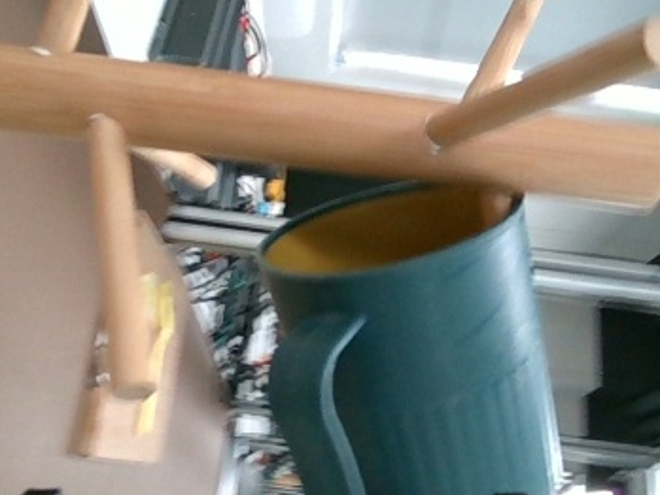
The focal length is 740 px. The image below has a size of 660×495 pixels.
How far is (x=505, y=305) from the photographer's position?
20.3cm

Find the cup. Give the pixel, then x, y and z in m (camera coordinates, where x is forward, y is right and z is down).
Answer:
(424, 356), at (0.197, 0.025, 0.029)

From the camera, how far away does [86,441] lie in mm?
661

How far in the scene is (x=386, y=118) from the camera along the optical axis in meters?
0.200

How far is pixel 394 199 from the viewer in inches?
8.94

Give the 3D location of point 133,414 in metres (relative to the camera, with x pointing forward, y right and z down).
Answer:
(0.799, -0.214, 0.182)

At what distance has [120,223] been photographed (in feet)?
0.605

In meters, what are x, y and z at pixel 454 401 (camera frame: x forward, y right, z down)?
(0.201, 0.034, 0.042)

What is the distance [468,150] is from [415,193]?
2.9 centimetres

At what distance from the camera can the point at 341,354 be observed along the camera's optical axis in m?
0.203

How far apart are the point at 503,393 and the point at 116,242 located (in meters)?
0.113

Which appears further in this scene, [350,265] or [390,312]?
[350,265]

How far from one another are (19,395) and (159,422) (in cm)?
45.3

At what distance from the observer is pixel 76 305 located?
1.999 feet

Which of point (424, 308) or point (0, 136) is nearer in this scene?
point (424, 308)

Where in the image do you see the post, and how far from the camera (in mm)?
(190, 110), 201 mm

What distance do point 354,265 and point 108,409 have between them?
0.530m

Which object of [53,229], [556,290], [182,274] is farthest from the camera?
[182,274]

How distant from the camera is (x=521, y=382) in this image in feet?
0.691
